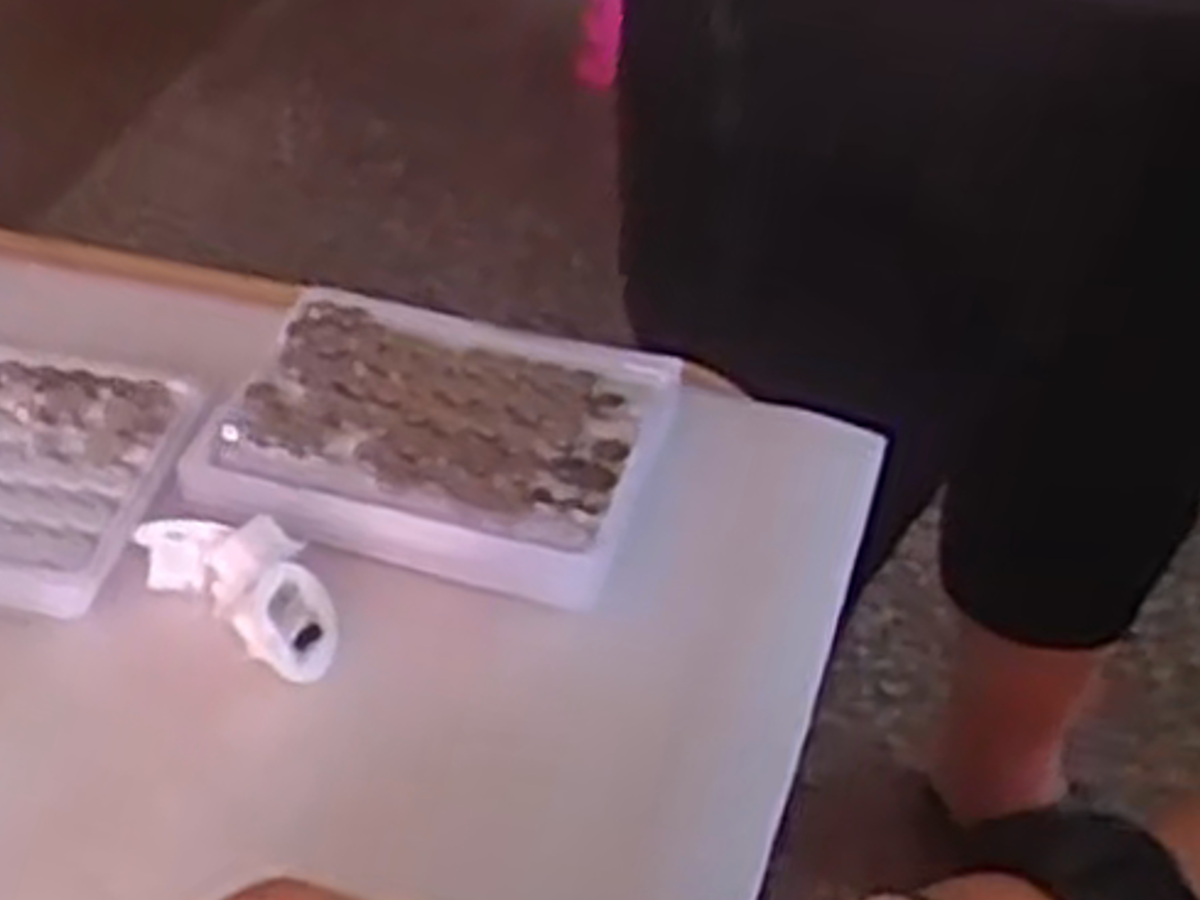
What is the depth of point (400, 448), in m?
0.556
